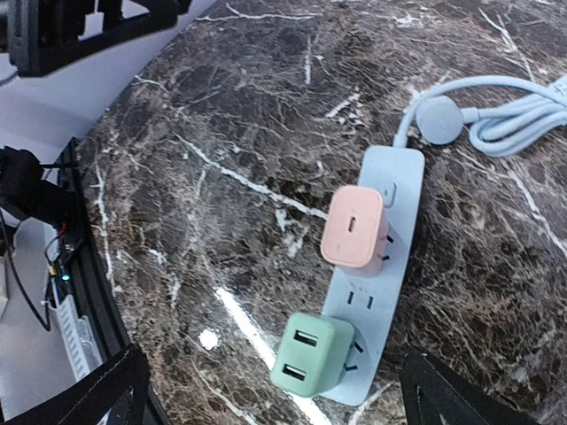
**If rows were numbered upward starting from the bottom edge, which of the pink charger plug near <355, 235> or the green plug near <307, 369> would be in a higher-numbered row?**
the pink charger plug

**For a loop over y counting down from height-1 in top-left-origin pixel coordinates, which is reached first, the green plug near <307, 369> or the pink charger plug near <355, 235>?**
the green plug

